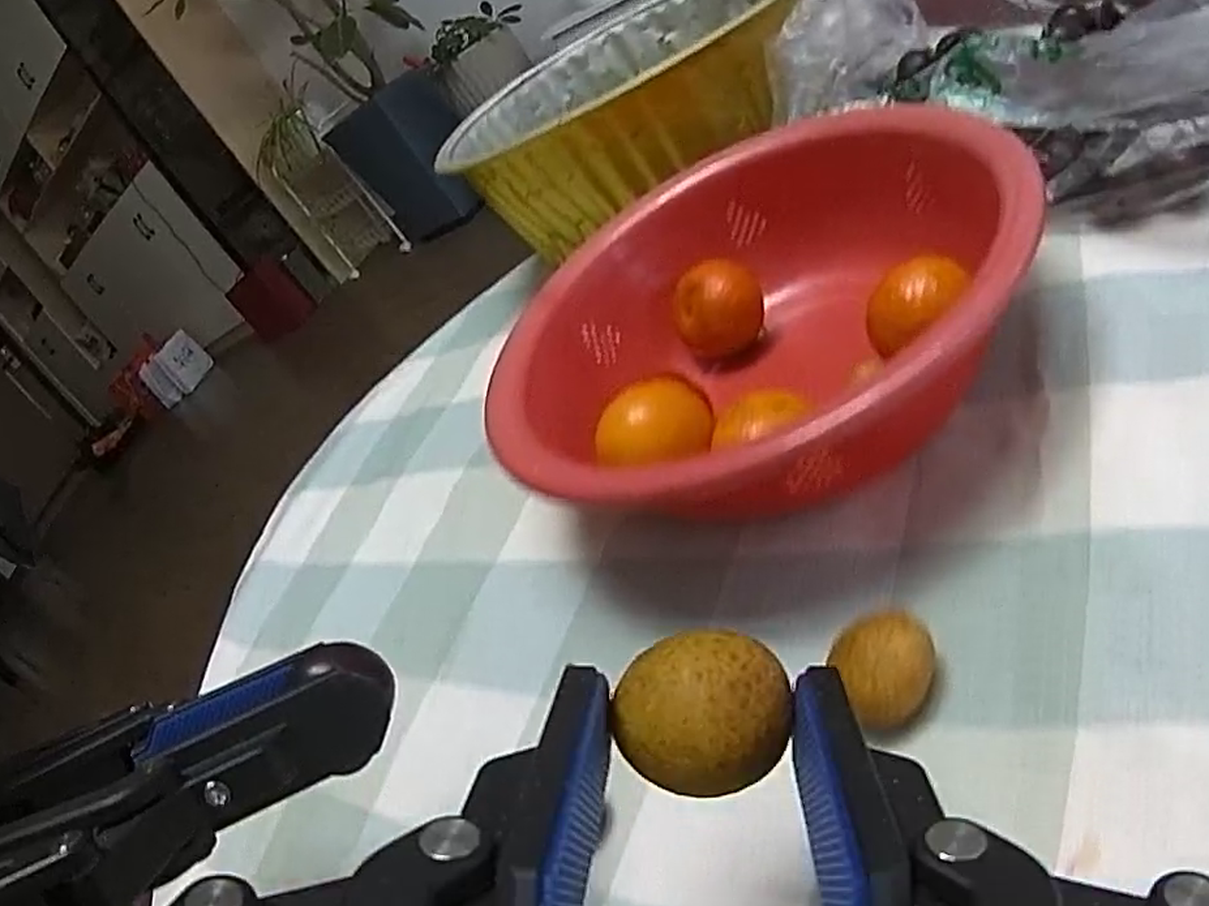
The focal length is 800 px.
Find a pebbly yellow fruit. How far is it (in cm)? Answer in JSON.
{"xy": [698, 715], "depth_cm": 11.5}
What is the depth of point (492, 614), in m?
0.286
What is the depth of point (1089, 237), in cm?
26.2
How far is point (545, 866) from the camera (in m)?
0.078
